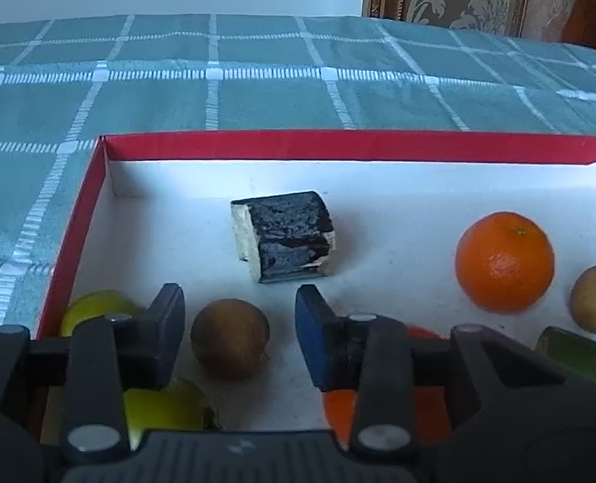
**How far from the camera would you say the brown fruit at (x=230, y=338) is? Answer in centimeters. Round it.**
16 cm

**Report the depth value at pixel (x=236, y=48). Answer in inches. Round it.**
16 in

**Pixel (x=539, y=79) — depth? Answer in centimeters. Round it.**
45 cm

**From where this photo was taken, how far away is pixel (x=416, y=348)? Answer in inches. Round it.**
4 in

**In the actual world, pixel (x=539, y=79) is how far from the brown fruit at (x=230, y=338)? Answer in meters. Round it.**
0.44 m

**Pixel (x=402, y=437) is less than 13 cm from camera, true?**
Yes

